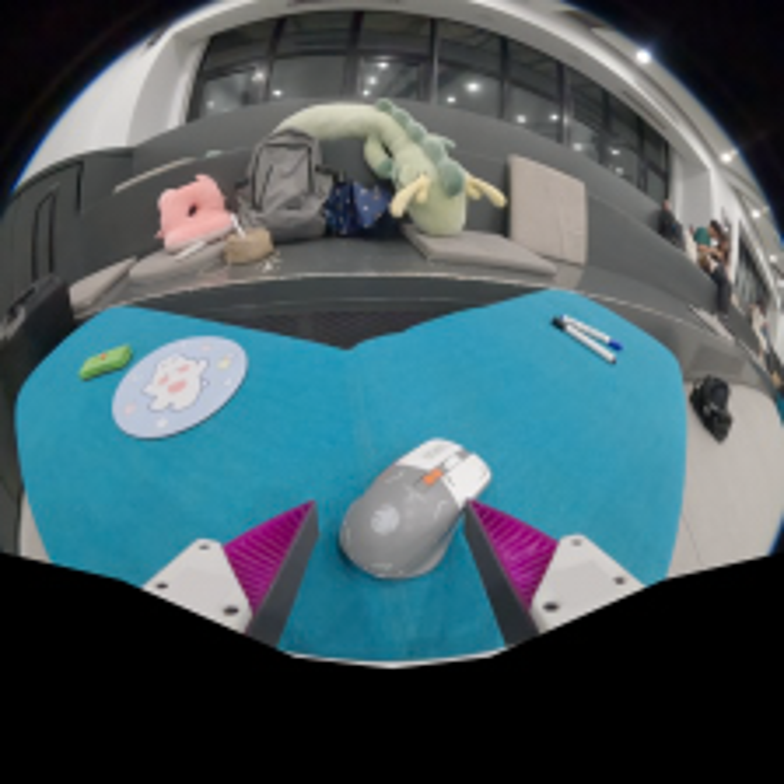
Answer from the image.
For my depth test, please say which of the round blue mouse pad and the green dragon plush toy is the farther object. Between the round blue mouse pad and the green dragon plush toy, the greater distance from the camera belongs to the green dragon plush toy.
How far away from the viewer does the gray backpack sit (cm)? Measured from the camera, the gray backpack is 80.1 cm away.
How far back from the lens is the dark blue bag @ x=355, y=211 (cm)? The depth of the dark blue bag @ x=355, y=211 is 90.7 cm.
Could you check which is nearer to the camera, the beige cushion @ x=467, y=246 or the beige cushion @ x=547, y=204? Between the beige cushion @ x=467, y=246 and the beige cushion @ x=547, y=204, the one more in the foreground is the beige cushion @ x=467, y=246.
